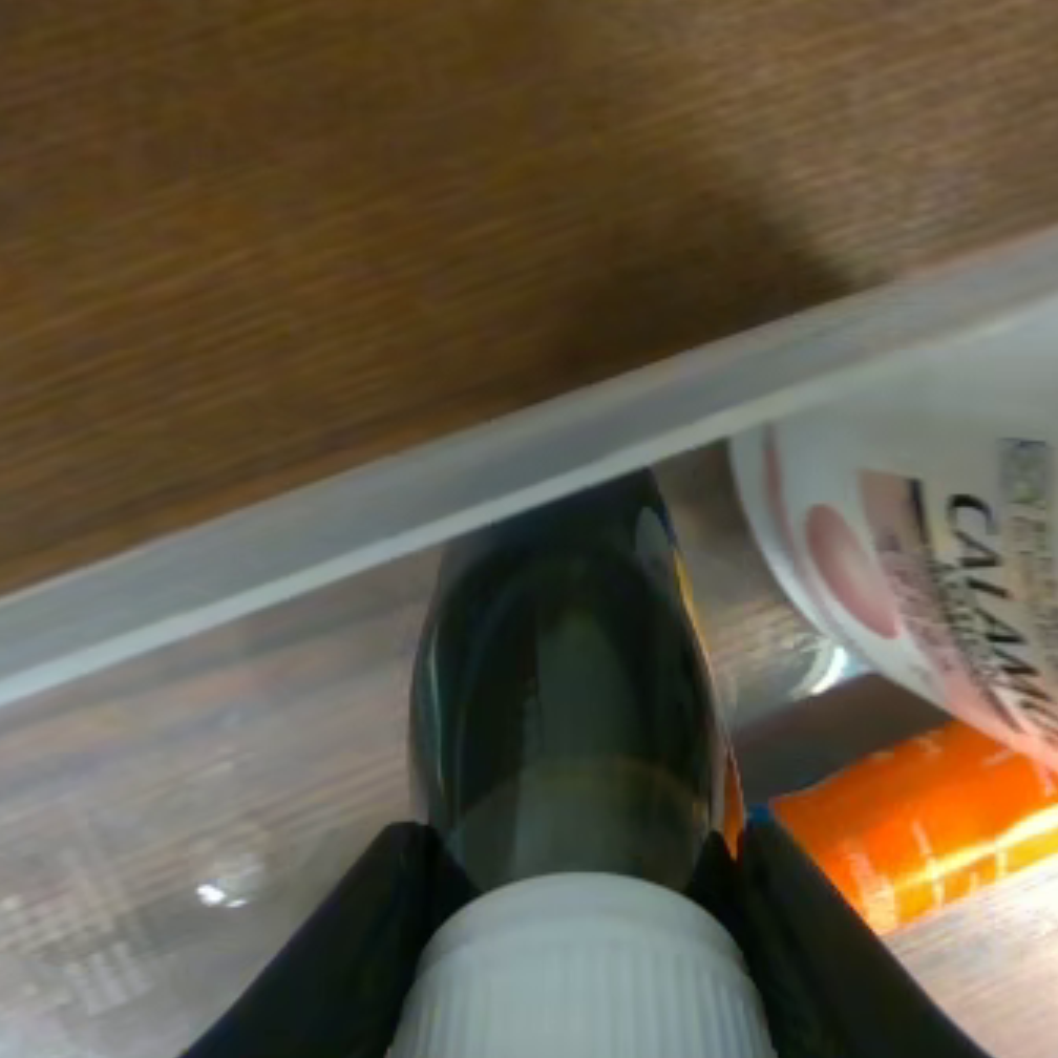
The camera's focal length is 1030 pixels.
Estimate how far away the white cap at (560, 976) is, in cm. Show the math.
Actual size ≈ 2.4 cm
Endpoints: (417, 976), (744, 976)
Size in the image = 744 - 417 = 327 px
Depth = focal length · actual size / size in the image = 1030 · 2.4 / 327 = 7.6 cm
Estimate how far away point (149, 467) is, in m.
0.165
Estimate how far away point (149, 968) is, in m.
0.178
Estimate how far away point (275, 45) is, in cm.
15.8
